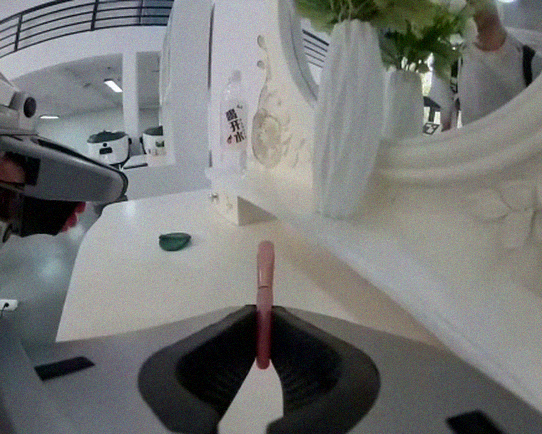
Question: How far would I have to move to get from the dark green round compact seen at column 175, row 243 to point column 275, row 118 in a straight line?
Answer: 313 mm

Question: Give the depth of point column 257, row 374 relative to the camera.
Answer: 133 mm

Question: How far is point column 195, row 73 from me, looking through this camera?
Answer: 963 mm

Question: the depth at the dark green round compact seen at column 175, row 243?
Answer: 293 mm

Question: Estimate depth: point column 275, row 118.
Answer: 370 mm

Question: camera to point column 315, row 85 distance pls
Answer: 297 mm

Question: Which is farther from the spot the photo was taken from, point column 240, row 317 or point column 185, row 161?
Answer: point column 185, row 161

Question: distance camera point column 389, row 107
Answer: 235 mm

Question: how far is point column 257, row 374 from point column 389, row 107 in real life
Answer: 372 mm

